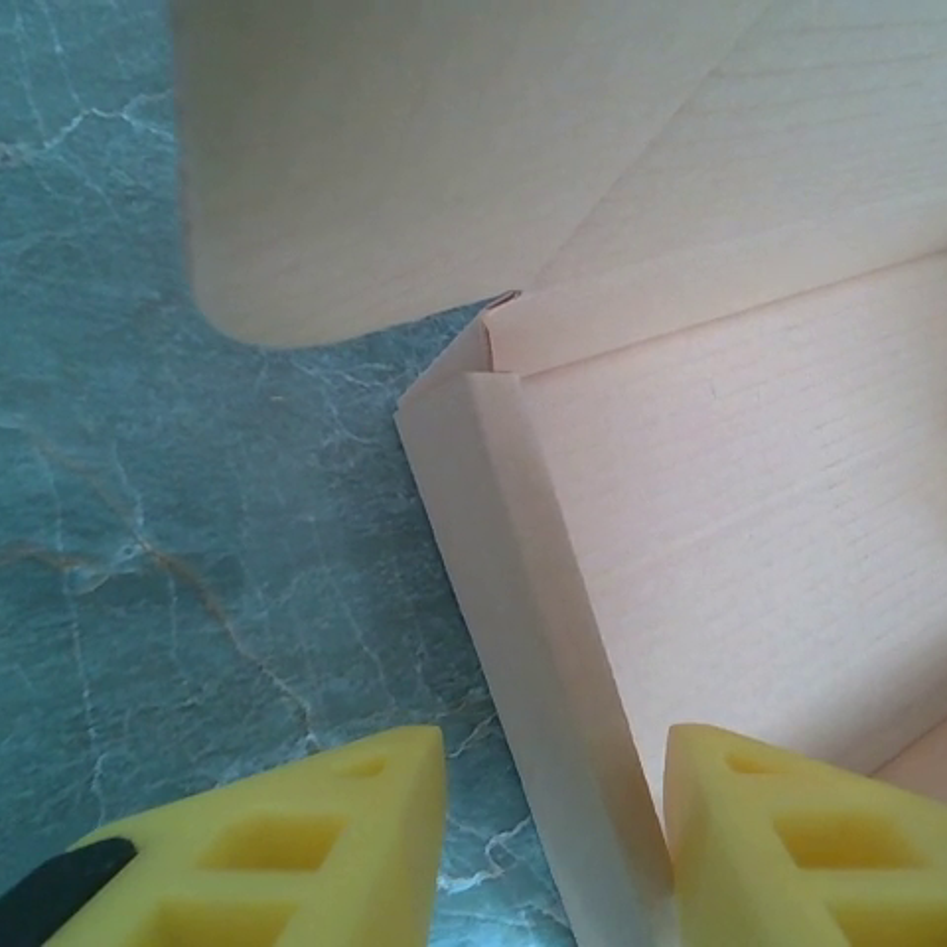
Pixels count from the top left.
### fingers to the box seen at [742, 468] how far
7.3 cm

